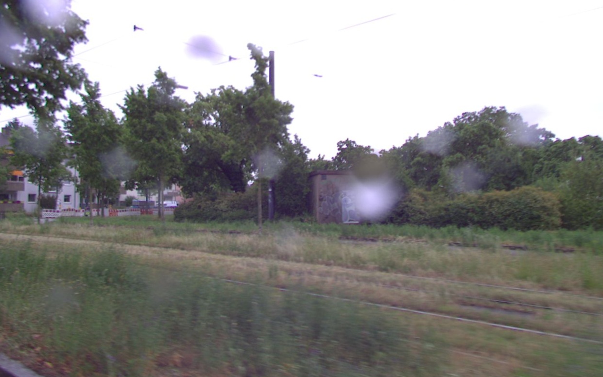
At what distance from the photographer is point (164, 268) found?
1173 centimetres

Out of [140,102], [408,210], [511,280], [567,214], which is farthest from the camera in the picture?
[408,210]

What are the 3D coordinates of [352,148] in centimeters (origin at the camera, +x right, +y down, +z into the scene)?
(626, -477, 6000)

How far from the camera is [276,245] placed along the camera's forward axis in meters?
15.5

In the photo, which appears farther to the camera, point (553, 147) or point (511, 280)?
point (553, 147)

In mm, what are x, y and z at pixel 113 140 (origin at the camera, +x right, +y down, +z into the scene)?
(-9702, -2427, 24576)

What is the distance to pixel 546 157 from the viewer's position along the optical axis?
4980cm

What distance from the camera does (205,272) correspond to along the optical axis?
10917 mm

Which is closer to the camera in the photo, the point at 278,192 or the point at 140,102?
the point at 140,102

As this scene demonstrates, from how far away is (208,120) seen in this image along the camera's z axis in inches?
1495

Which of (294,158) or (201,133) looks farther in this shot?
(201,133)

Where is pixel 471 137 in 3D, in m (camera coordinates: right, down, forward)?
(12.55, -3.66, 36.07)

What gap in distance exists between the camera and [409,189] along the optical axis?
86.3 ft

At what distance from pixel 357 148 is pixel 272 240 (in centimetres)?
4481

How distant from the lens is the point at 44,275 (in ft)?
28.8

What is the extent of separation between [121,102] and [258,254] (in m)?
10.5

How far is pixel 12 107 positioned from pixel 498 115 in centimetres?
7670

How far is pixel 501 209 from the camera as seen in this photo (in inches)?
885

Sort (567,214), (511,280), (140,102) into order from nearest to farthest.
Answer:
(511,280) → (140,102) → (567,214)

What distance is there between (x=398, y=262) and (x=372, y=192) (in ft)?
51.4

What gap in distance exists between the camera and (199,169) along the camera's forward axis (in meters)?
38.2

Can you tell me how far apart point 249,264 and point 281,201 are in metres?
19.1

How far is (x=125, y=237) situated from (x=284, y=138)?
796 centimetres
